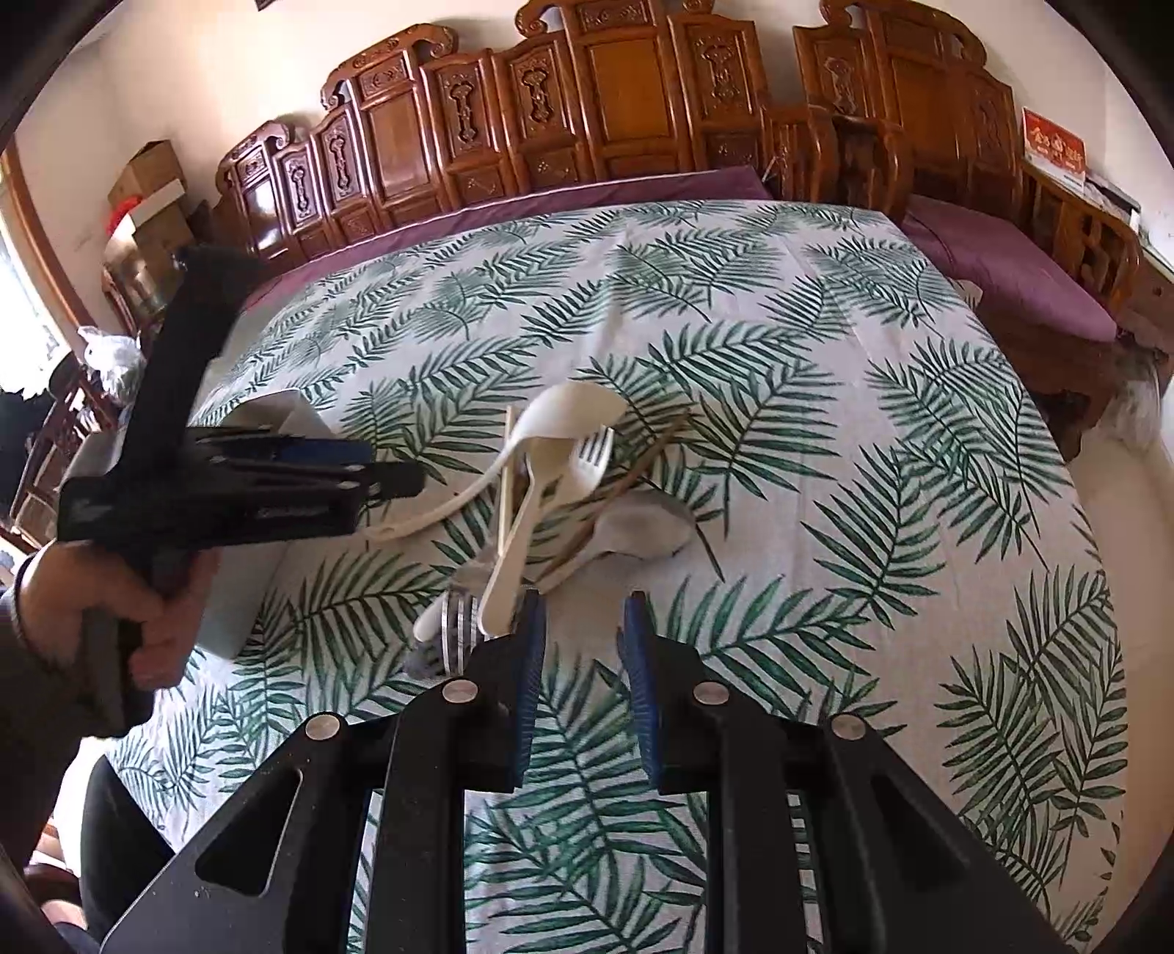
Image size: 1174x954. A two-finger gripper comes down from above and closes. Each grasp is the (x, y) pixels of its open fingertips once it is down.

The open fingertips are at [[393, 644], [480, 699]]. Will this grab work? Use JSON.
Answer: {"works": false, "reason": "slips"}

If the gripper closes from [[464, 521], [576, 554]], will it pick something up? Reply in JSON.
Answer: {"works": true}

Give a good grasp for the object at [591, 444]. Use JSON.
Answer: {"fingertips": [[481, 512], [561, 547]]}

